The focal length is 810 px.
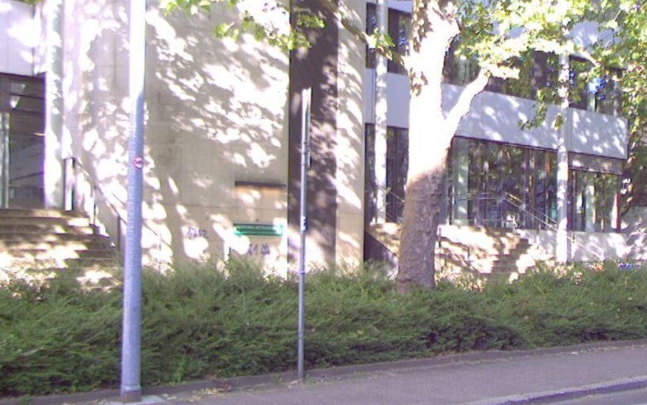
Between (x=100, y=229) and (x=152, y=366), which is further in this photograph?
(x=100, y=229)

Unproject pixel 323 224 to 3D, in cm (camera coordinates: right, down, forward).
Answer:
(3, 50, 1935)

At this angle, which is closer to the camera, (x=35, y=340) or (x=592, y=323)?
(x=35, y=340)

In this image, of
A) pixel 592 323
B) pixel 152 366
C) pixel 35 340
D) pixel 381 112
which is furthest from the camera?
pixel 381 112

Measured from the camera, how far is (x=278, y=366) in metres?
9.40

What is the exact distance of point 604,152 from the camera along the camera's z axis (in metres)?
33.0

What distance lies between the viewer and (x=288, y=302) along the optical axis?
10341mm

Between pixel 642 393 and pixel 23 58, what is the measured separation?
16680 mm

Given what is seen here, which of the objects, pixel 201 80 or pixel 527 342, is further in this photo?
pixel 201 80

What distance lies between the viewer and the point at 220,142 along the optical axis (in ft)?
58.9

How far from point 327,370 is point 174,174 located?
8685mm

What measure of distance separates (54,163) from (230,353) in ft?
30.6

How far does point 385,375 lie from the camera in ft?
31.3

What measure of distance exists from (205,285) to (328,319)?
1605 millimetres

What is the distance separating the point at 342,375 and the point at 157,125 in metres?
9.22

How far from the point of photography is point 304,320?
952cm

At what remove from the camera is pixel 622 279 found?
1485 cm

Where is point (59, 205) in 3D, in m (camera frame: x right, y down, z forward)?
(-5.24, 0.08, 17.02)

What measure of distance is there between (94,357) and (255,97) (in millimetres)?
10829

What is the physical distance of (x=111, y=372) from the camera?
27.4 ft

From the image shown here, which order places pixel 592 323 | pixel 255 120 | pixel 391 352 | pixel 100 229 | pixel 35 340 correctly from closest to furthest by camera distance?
pixel 35 340 < pixel 391 352 < pixel 592 323 < pixel 100 229 < pixel 255 120

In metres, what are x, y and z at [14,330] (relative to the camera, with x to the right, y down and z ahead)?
(-3.05, 1.24, 8.41)

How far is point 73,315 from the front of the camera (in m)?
8.73
